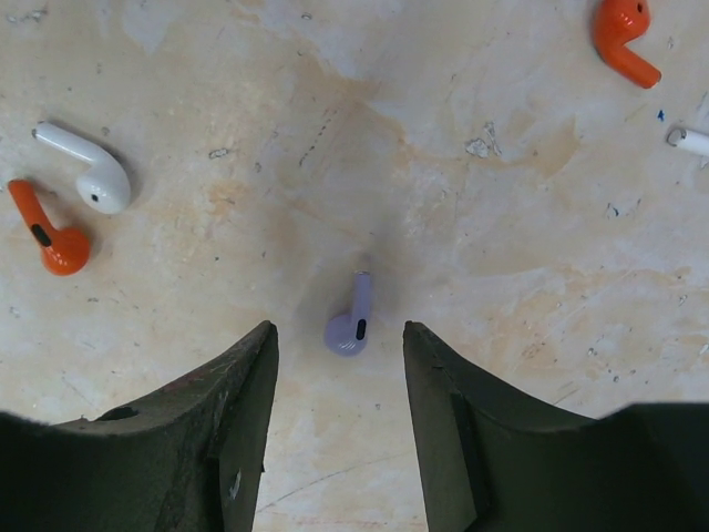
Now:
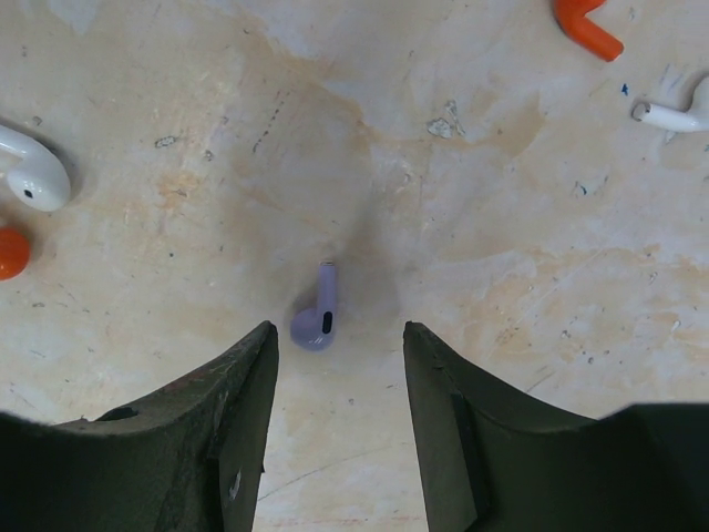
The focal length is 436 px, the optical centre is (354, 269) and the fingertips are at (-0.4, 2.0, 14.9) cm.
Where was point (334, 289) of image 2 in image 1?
[368, 298]
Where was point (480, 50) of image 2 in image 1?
[519, 75]
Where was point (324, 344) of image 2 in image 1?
[356, 349]
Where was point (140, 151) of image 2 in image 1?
[195, 161]
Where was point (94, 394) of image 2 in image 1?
[137, 385]
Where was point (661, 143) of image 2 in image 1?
[696, 168]
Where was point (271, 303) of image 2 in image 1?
[307, 308]
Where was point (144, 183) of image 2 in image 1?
[197, 190]
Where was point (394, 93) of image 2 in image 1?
[436, 114]
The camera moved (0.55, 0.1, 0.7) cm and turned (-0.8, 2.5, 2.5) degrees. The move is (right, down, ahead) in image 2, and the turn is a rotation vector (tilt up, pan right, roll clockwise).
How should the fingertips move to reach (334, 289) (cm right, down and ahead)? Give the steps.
In image 1: (368, 298)
Lens distortion: small
Corrected for the turn = (368, 298) rotated by (0.8, -2.5, -2.5) degrees = (350, 292)
Disparity in x = 350 - 334 = 16 px
Pixels from centre = 350 - 354 = -4 px
Depth = (focal length * move right - pixels from centre * move ahead) / disparity = (436 * 0.55 - (-4) * 0.7) / 16 = (239.8 - (-2.8)) / 16 = 242.6 / 16 = 15.2 cm
Right of the camera = (x - centre x) * depth / focal length = (334 - 354) * 15.2 / 436 = -0.7 cm
Down from the camera = (y - centre y) * depth / focal length = (289 - 269) * 15.2 / 436 = 0.7 cm
Offset = (right, down, depth) - fingertips = (-0.7, 0.7, 15.2) - (-0.4, 2.0, 14.9) = (-0.3, -1.3, 0.3) cm
If I closed now, would that point be between the fingertips? maybe
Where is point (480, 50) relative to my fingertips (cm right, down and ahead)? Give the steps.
In image 1: (519, 75)
Lens distortion: small
Corrected for the turn = (519, 75) rotated by (0.8, -2.5, -2.5) degrees = (490, 64)
Disparity in y = 64 - 50 = 14 px
Pixels from centre = 64 - 269 = -205 px
Depth = (focal length * move down - pixels from centre * move ahead) / disparity = (436 * 0.1 - (-205) * 0.7) / 14 = (43.6 - (-143.5)) / 14 = 187.1 / 14 = 13.4 cm
Right of the camera = (x - centre x) * depth / focal length = (480 - 354) * 13.4 / 436 = 3.9 cm
Down from the camera = (y - centre y) * depth / focal length = (50 - 269) * 13.4 / 436 = -6.7 cm
Offset = (right, down, depth) - fingertips = (3.9, -6.7, 13.4) - (-0.4, 2.0, 14.9) = (4.3, -8.7, -1.5) cm
If I closed now, would that point be between the fingertips? no
